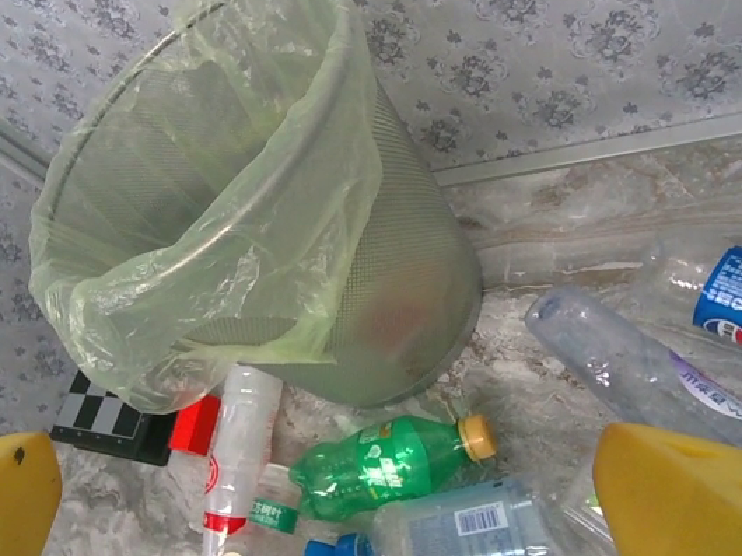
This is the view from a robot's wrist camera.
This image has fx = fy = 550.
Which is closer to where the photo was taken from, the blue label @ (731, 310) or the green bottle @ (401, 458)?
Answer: The blue label.
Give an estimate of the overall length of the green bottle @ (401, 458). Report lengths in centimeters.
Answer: About 15.2 centimeters.
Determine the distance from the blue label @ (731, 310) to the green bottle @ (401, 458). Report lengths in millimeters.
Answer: About 233 millimeters.
